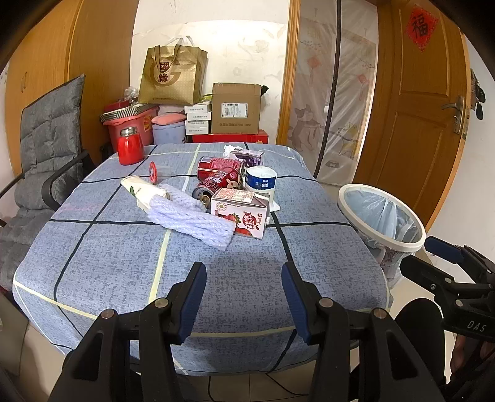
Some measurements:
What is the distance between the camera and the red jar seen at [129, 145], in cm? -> About 43.3 centimeters from the camera.
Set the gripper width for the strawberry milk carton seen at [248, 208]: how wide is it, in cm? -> Close to 7.2 centimeters.
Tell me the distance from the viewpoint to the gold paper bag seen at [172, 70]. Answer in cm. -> Roughly 62.4 centimeters from the viewpoint.
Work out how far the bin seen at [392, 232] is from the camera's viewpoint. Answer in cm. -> 40.4 centimeters.
